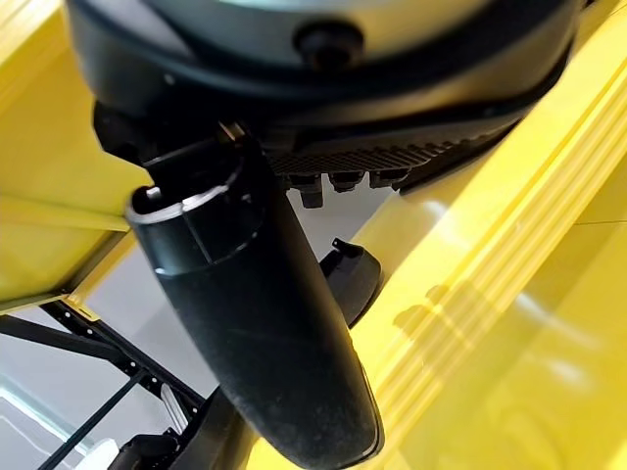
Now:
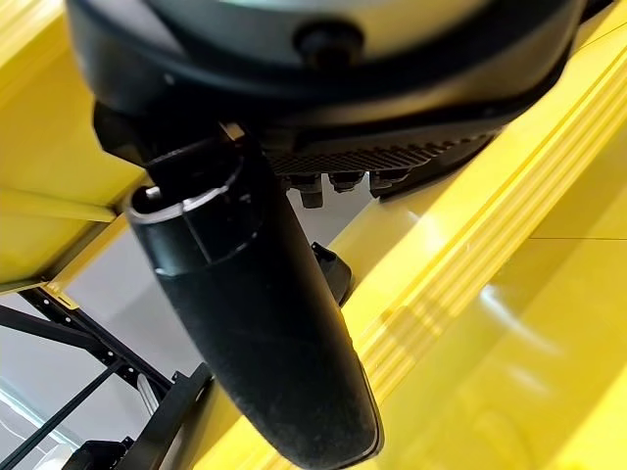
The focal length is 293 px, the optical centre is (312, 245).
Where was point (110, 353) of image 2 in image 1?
[132, 364]
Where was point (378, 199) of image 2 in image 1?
[398, 191]
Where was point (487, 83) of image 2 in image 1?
on the gripper
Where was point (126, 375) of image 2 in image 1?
[150, 385]
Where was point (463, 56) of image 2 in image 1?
on the gripper
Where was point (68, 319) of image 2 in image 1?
[89, 331]
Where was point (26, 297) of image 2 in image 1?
[48, 310]
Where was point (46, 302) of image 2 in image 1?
[67, 314]
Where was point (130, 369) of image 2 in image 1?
[153, 379]
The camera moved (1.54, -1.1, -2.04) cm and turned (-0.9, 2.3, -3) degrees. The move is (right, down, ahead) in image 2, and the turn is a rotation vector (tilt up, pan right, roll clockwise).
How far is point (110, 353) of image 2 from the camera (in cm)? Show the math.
In image 1: (132, 364)
Lens distortion: small
With the camera's turn undone = (132, 364) rotated by (0.9, -2.3, 3) degrees = (110, 352)
Parallax in y = 352 - 353 = -1 px, too small to triangulate
Estimated depth ≈ 63.6 cm
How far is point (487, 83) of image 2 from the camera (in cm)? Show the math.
In image 1: it moves with the camera, so can't triangulate
Estimated depth ≈ 5.5 cm
